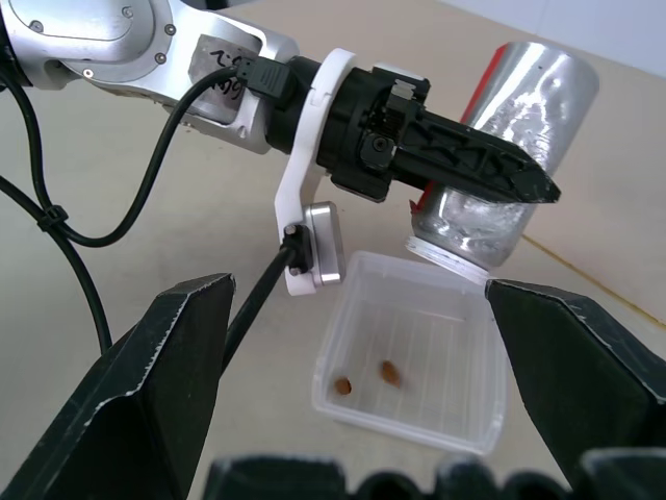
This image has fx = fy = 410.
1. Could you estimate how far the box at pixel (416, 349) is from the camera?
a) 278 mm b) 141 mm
a) 278 mm
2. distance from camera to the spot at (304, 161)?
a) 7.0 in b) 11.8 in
a) 7.0 in
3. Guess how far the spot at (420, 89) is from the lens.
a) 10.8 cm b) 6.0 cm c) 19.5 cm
c) 19.5 cm
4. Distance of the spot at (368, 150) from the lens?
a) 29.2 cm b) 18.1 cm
b) 18.1 cm
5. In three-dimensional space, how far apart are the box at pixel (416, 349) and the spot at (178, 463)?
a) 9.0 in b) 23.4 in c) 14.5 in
a) 9.0 in
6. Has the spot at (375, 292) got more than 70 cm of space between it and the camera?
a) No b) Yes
a) No
